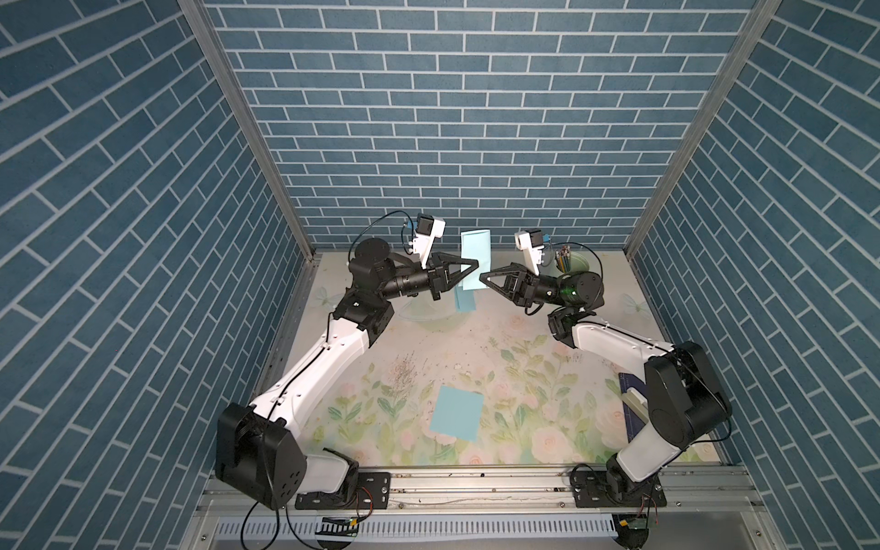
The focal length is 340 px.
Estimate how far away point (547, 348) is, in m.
0.989
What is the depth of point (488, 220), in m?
1.161
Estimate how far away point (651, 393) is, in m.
0.490
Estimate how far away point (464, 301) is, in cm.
107.6
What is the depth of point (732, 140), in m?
0.810
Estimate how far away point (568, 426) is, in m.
0.850
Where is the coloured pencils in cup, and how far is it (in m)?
(562, 256), 0.981 m
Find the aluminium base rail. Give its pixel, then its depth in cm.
(736, 490), 77.0 cm
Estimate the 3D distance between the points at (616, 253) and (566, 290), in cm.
73.5
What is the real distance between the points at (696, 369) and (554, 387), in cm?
46.2
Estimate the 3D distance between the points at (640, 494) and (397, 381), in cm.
60.7
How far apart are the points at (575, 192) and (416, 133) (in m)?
0.526
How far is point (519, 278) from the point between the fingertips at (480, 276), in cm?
7.7
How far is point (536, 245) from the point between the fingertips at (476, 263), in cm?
12.2
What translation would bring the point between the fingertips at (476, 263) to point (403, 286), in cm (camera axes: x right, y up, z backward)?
-13.4, -4.2, 4.3
